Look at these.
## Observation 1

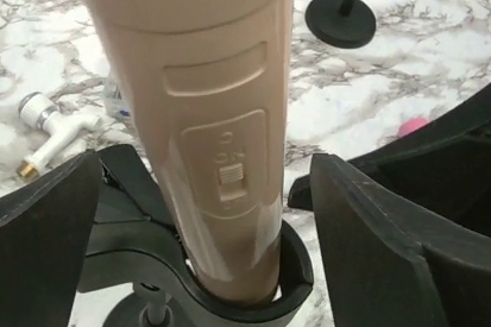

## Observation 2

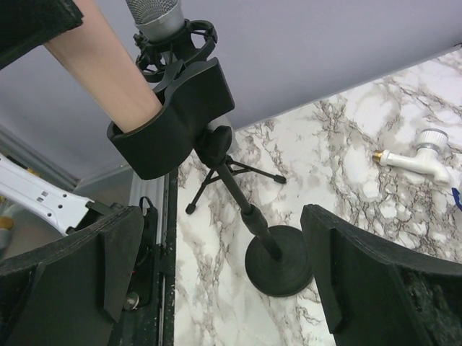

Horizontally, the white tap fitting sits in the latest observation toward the right.
